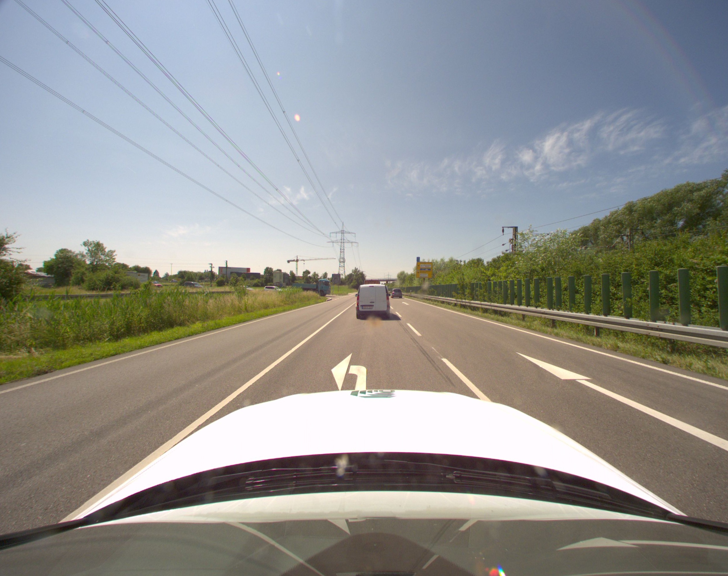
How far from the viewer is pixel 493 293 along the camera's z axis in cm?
1515

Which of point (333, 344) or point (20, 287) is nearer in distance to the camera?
point (333, 344)

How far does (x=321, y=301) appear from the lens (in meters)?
34.3

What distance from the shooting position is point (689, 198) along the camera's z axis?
41.3m

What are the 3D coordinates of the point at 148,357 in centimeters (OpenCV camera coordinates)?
(-518, 164, 640)

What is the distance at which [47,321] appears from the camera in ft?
24.5

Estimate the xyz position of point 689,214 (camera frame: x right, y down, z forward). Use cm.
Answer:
(4707, -1039, 3997)

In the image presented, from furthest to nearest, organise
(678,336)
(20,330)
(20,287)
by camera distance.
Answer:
(20,287)
(20,330)
(678,336)

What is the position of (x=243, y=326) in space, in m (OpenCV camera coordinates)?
(-5.53, 1.71, 11.96)

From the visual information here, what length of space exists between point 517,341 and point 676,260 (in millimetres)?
5852

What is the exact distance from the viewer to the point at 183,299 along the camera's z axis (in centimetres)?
1190

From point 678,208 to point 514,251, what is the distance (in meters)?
43.8

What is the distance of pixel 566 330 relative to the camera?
9.17 metres

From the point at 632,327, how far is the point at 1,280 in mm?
23583

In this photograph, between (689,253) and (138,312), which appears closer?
(689,253)

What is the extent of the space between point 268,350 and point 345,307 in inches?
624

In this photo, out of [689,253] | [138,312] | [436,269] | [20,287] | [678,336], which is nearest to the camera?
[678,336]

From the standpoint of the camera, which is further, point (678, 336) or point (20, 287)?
point (20, 287)

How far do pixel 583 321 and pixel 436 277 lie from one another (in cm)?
3126

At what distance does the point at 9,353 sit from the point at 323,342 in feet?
23.9

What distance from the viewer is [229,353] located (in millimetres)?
6637

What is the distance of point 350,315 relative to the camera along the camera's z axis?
1618cm

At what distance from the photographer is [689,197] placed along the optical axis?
4032 centimetres
